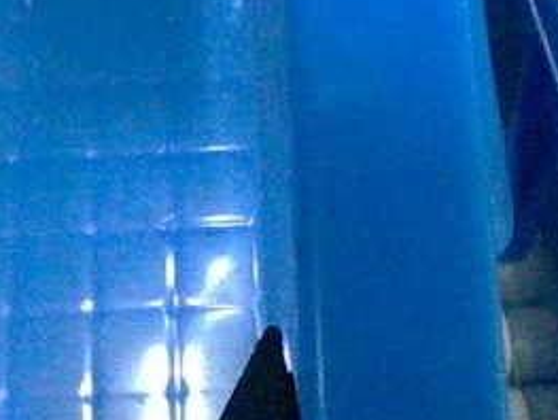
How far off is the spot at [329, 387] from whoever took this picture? 0.068 m
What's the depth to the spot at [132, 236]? 0.236 m
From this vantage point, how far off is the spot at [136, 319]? 0.229 m
